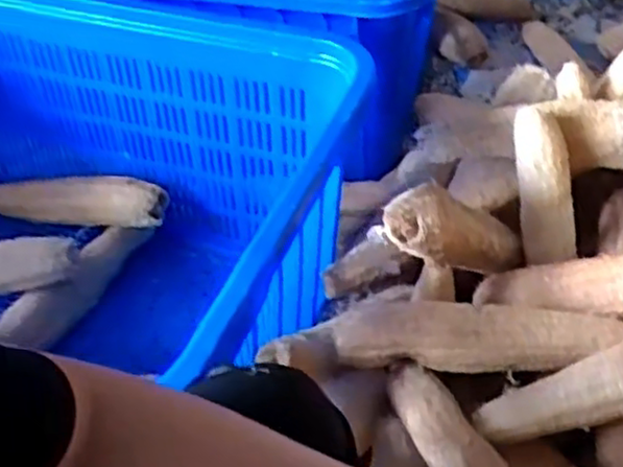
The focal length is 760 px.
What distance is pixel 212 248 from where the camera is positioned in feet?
4.028

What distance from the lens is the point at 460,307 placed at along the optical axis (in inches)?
32.59

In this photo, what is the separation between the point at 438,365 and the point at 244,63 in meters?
0.469

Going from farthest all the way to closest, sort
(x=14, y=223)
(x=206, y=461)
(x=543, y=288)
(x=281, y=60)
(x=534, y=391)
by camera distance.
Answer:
(x=14, y=223)
(x=281, y=60)
(x=543, y=288)
(x=534, y=391)
(x=206, y=461)

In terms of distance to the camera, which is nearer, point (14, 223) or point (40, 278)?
point (40, 278)

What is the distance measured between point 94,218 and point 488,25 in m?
0.945

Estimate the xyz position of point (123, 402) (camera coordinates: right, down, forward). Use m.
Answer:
(-0.104, 0.093, 0.428)

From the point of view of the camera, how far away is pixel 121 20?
1.027 metres

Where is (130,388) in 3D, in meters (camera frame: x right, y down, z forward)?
(-0.101, 0.087, 0.434)

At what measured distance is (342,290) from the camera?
1040mm

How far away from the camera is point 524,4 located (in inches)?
65.10

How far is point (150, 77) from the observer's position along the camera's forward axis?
1055mm

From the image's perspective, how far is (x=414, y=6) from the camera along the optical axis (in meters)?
0.999

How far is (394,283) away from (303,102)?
0.881ft

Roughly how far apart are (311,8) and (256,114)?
0.160 metres

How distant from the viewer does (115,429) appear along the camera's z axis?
422 millimetres

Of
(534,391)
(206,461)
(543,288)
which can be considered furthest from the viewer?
(543,288)

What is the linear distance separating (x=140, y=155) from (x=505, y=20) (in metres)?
0.903

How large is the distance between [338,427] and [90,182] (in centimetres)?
75.0

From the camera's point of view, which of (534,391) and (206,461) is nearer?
(206,461)

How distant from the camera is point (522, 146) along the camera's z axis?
2.971 ft

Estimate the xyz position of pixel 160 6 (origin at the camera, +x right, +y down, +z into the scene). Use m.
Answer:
(-0.213, -0.319, 1.073)

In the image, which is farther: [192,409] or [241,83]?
[241,83]
